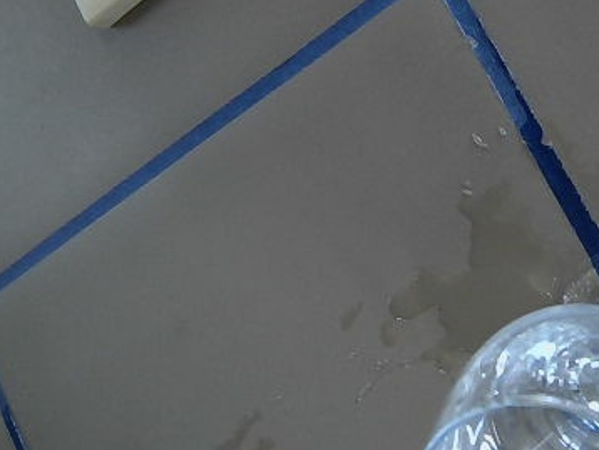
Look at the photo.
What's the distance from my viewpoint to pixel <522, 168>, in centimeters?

Roughly 35.4 centimeters.

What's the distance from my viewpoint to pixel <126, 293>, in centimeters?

Roughly 48.8 centimeters.

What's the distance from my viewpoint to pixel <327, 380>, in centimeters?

Roughly 42.2 centimeters.

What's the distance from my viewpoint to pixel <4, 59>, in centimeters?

Roughly 51.8 centimeters.

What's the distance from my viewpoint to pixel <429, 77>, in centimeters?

Roughly 37.2 centimeters.

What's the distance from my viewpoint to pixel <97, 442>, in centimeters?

Roughly 51.4 centimeters.

